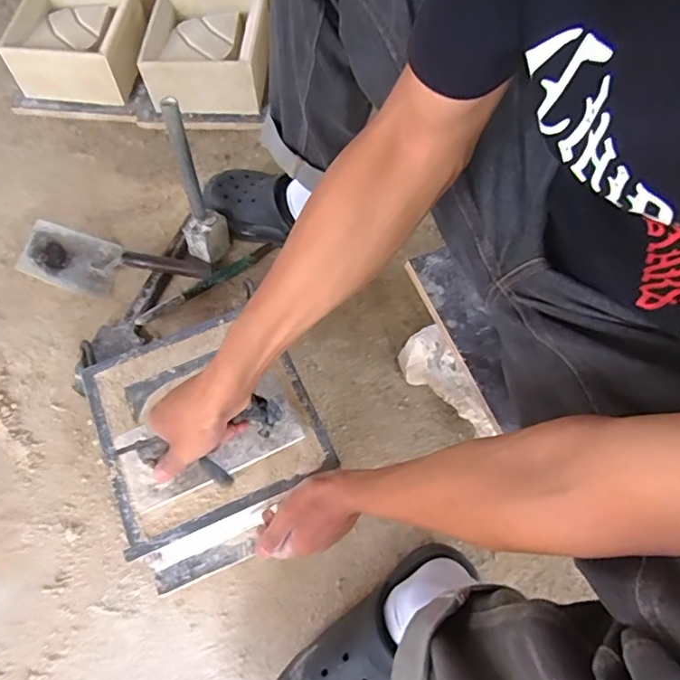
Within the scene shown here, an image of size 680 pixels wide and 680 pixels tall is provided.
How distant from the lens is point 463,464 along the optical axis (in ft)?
1.15

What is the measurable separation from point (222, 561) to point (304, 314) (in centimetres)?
36.0

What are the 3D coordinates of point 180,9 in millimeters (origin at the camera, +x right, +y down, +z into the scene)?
(-303, -621, 959)

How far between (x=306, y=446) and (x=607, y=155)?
38.0cm

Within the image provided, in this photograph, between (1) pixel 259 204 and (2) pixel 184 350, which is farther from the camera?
(1) pixel 259 204

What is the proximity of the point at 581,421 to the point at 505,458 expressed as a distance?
0.166 ft

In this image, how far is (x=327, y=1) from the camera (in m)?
0.49

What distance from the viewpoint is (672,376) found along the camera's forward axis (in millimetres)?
322

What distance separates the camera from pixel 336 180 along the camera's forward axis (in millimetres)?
378

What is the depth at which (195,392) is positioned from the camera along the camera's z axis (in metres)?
0.42

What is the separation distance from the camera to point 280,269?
401 mm

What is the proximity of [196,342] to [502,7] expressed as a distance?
446 mm

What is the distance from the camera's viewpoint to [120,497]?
50.9 centimetres

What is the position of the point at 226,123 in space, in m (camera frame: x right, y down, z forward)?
(-0.217, -0.407, 0.960)

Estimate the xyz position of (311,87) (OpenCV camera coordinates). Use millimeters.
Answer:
(-33, -273, 560)

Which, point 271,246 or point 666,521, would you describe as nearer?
point 666,521

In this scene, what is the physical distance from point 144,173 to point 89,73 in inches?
8.41

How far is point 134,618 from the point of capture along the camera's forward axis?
1.905 feet

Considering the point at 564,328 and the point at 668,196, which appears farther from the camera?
the point at 564,328

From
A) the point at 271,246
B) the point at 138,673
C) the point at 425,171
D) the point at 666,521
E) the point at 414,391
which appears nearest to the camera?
the point at 666,521

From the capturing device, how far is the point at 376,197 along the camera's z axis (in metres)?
0.38

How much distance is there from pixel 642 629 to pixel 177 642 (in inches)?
20.35

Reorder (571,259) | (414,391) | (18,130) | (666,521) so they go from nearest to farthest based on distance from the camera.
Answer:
(666,521) < (571,259) < (414,391) < (18,130)
